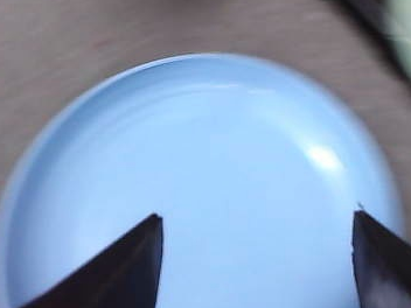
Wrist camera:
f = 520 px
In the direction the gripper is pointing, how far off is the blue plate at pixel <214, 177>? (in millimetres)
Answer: 158
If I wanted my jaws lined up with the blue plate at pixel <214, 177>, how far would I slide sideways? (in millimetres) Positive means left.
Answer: +25
